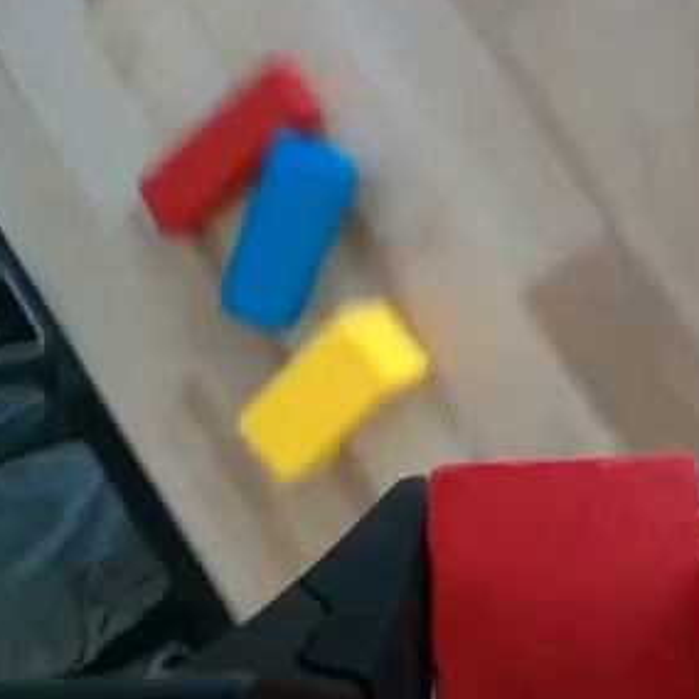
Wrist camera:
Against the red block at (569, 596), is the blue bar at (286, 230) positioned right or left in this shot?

left

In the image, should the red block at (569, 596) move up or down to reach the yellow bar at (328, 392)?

up

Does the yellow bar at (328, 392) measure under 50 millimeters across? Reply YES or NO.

YES

